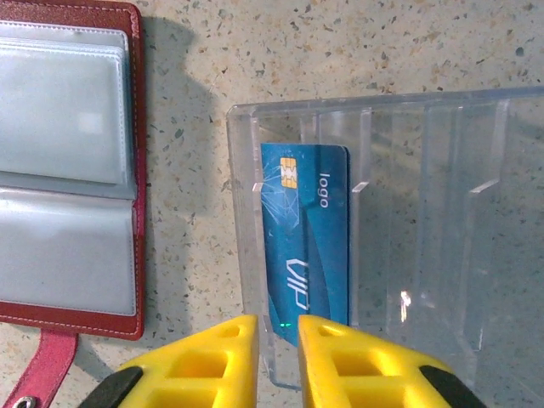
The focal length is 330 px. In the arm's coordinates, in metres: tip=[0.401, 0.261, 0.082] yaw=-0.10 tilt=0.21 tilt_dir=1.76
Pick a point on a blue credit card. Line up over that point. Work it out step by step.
Blue credit card: pixel (306, 239)
Going straight down, the gripper lands at: (283, 268)
Offset right in the picture ≈ 0.009 m
Offset up in the picture ≈ 0.014 m
Picture right, in the arm's axes = (cos(yaw), sin(yaw)) = (cos(-0.10), sin(-0.10)) = (0.995, -0.100)
Picture up, in the arm's axes = (-sin(yaw), cos(yaw)) = (0.100, 0.995)
Move = offset right * picture right + offset up * picture up = 0.009 * (0.995, -0.100) + 0.014 * (0.100, 0.995) = (0.010, 0.013) m
Goal = tip + move = (0.401, 0.261) + (0.010, 0.013) = (0.411, 0.274) m
Length of the move = sqrt(0.010^2 + 0.013^2) = 0.016 m
Lined up before the move (within 0.02 m)? 0.016 < 0.02, so yes
